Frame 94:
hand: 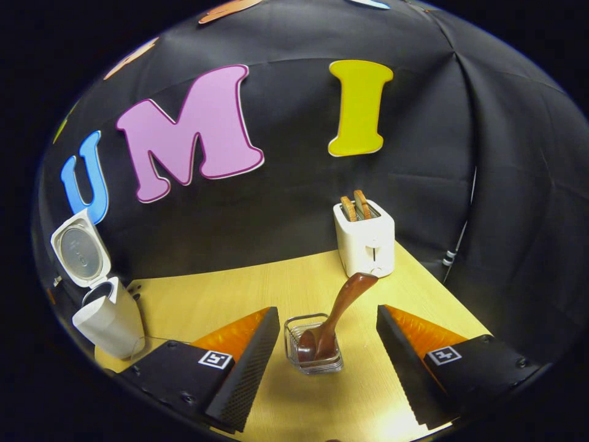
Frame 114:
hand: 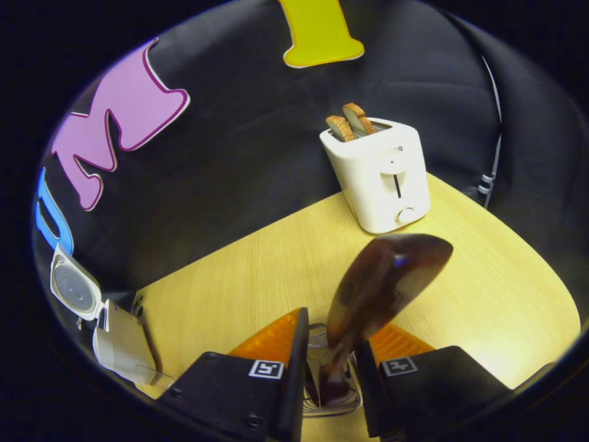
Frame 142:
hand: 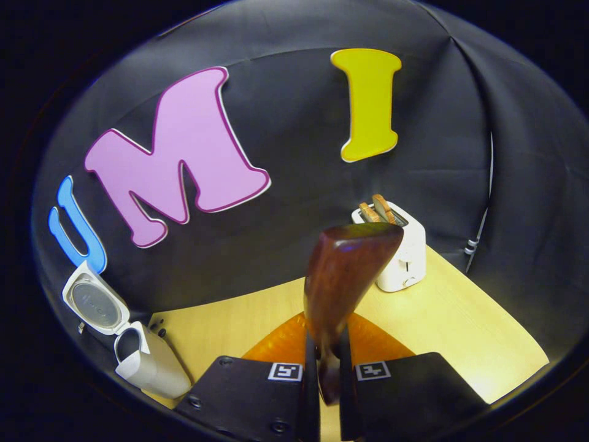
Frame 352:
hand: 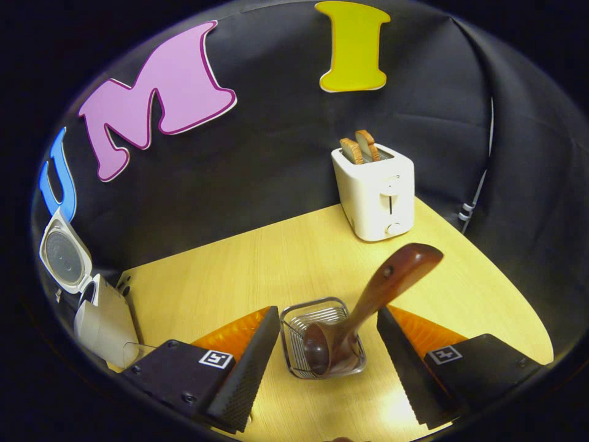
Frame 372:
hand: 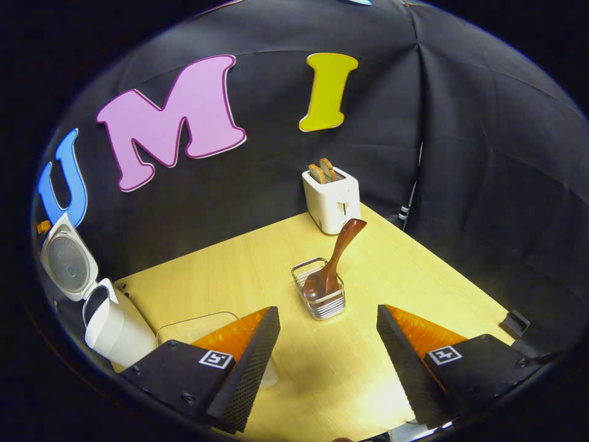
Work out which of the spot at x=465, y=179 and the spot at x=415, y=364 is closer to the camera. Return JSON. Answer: {"answer": "spot at x=415, y=364"}
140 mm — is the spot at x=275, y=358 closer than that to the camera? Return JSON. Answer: {"answer": false}
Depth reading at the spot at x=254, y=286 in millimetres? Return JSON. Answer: {"answer_mm": 455}
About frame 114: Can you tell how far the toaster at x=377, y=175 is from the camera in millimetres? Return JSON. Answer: {"answer_mm": 212}
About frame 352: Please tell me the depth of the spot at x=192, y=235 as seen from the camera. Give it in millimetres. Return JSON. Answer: {"answer_mm": 484}
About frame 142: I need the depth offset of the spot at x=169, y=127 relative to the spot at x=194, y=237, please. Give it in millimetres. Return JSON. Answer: {"answer_mm": -148}
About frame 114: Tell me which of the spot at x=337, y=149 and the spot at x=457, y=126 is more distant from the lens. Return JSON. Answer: {"answer": "spot at x=457, y=126"}
